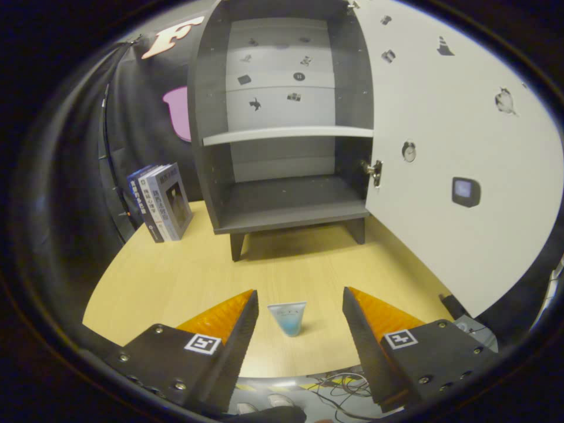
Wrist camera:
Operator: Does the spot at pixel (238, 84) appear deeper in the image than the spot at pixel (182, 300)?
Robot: Yes.
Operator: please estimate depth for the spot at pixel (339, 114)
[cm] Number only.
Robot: 51.3
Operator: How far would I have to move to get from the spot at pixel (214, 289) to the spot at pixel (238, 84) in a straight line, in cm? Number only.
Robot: 65.3
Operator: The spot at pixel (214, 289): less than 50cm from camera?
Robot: Yes.
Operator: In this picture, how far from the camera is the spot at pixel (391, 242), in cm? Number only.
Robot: 47.7
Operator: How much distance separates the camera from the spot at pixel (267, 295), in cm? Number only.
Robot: 36.5
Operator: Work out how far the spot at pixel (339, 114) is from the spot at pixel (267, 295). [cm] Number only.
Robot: 60.5
